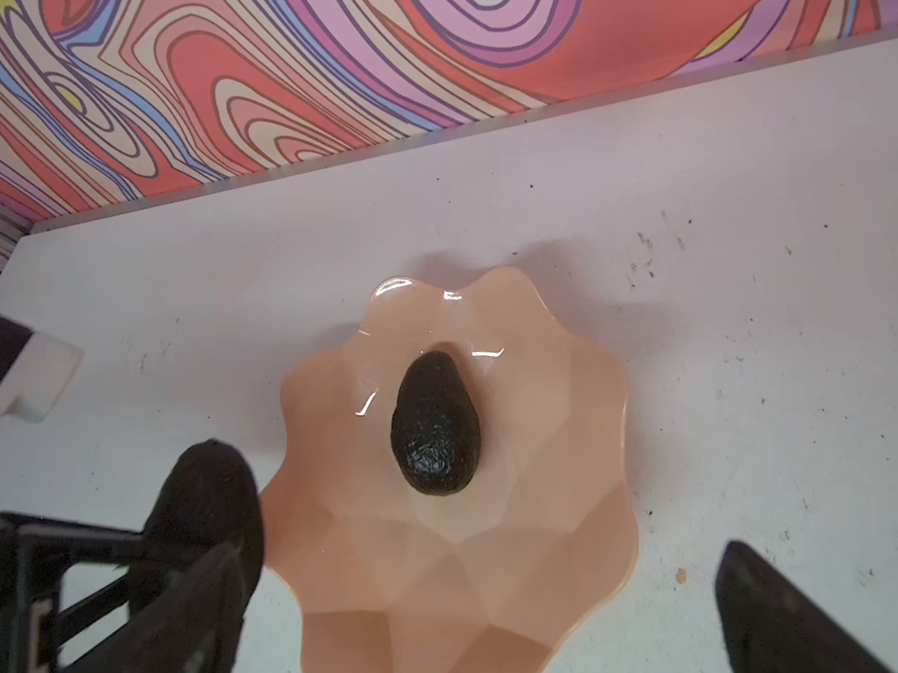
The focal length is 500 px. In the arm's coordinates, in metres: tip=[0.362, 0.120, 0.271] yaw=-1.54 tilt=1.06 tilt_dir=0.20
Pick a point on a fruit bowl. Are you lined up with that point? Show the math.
Fruit bowl: at (443, 589)
Spot straight below the gripper: (586, 603)
Offset right in the picture ≈ -0.093 m
Offset up in the picture ≈ 0.010 m
Picture right, in the arm's axes = (cos(yaw), sin(yaw)) = (cos(-1.54), sin(-1.54)) = (0.031, -1.000)
Picture up, in the arm's axes = (-sin(yaw), cos(yaw)) = (1.000, 0.031)
Move = offset right * picture right + offset up * picture up = -0.093 * (0.031, -1.000) + 0.010 * (1.000, 0.031) = (0.007, 0.093) m
Target = tip + move = (0.362, 0.120) + (0.007, 0.093) = (0.369, 0.213) m
Length of the move = sqrt(0.007^2 + 0.093^2) = 0.093 m
Lined up (within 0.02 m)? 0.093 >= 0.02, so no
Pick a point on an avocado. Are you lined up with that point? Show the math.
Avocado: at (433, 421)
Spot straight below the gripper: (586, 603)
Offset right in the picture ≈ -0.085 m
Offset up in the picture ≈ 0.096 m
Picture right, in the arm's axes = (cos(yaw), sin(yaw)) = (cos(-1.54), sin(-1.54)) = (0.031, -1.000)
Picture up, in the arm's axes = (-sin(yaw), cos(yaw)) = (1.000, 0.031)
Move = offset right * picture right + offset up * picture up = -0.085 * (0.031, -1.000) + 0.096 * (1.000, 0.031) = (0.093, 0.088) m
Target = tip + move = (0.362, 0.120) + (0.093, 0.088) = (0.455, 0.208) m
Length of the move = sqrt(0.093^2 + 0.088^2) = 0.128 m
Lined up (within 0.02 m)? 0.128 >= 0.02, so no
